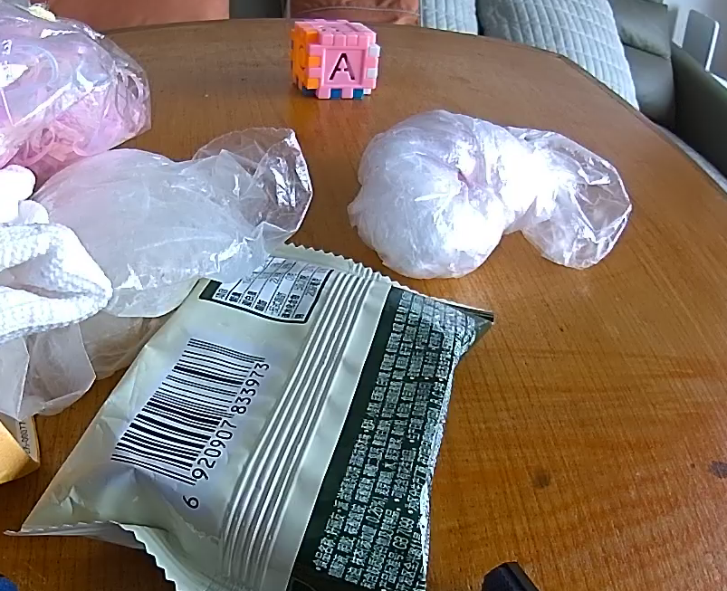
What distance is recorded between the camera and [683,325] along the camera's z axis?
0.185 metres

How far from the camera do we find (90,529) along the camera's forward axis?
7.9cm

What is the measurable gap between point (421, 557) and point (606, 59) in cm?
132.4

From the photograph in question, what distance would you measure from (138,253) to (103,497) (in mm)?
52

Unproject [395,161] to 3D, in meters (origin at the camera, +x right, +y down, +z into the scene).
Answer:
(0.010, -0.040, 0.164)

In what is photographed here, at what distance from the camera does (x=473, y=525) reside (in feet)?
0.369

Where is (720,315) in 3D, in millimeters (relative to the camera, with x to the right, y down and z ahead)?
(149, -1, 197)

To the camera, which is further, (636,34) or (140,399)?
(636,34)

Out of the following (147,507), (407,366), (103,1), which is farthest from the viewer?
(103,1)

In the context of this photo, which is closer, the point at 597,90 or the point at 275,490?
the point at 275,490

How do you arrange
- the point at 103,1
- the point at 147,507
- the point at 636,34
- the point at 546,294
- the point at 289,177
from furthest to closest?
the point at 636,34 → the point at 103,1 → the point at 546,294 → the point at 289,177 → the point at 147,507

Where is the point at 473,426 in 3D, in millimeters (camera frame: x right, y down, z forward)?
(28, 31, 133)

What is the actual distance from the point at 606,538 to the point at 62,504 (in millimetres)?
118

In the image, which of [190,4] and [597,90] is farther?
[190,4]

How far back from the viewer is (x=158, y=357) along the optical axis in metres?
0.103

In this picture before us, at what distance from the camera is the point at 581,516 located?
11.8cm

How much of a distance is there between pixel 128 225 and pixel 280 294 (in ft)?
0.121

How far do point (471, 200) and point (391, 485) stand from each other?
10.1cm

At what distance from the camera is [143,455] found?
0.086 metres

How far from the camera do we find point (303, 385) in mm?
103

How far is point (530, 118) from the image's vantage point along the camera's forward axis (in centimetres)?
31.3

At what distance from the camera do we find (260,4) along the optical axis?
1.057 meters
